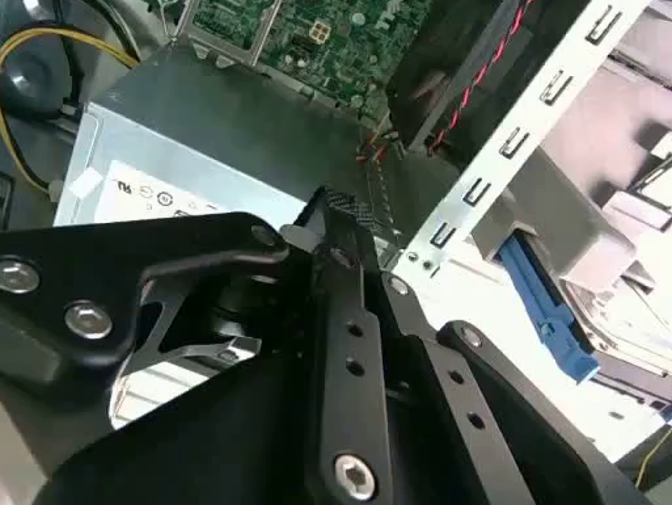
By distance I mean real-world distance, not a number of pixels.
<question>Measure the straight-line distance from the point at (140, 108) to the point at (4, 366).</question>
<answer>Around 167 millimeters.</answer>
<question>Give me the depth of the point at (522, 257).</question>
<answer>Around 345 millimeters.</answer>
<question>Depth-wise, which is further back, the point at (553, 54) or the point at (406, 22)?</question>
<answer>The point at (406, 22).</answer>
